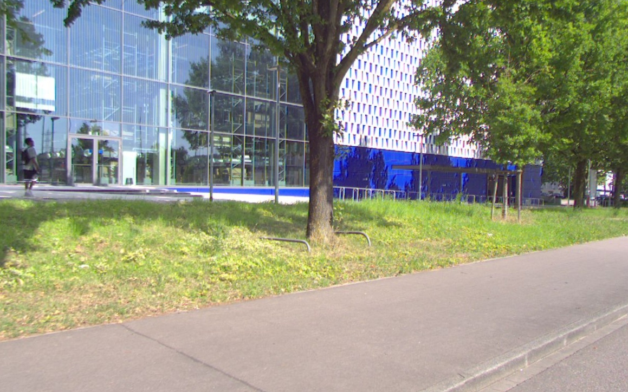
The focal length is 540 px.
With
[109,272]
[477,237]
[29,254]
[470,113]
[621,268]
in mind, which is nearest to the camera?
[109,272]

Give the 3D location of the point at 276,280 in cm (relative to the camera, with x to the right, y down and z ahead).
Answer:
(-55, 115, 761)

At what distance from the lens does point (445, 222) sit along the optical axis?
16303mm

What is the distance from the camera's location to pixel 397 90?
143 ft

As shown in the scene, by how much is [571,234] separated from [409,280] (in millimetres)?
9651

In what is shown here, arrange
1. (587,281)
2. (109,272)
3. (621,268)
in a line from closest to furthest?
(109,272), (587,281), (621,268)

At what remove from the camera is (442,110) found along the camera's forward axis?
1182 inches

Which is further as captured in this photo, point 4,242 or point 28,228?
point 28,228

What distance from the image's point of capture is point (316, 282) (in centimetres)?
760

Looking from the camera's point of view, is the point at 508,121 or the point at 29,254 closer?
the point at 29,254

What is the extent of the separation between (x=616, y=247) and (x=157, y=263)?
12.2 m

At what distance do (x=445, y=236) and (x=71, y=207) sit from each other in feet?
30.6

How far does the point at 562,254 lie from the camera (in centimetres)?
1267

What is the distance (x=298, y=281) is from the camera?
24.7ft

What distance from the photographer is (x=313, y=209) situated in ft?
38.5

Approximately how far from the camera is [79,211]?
461 inches

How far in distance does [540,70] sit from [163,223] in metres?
25.9

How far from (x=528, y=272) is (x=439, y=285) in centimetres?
252

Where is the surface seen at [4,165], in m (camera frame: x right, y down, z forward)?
(-12.75, -1.18, 21.20)

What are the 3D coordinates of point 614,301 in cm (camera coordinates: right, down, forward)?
(403, 138, 759)

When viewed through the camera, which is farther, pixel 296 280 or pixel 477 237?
pixel 477 237

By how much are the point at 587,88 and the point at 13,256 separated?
96.6 ft

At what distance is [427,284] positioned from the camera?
318 inches
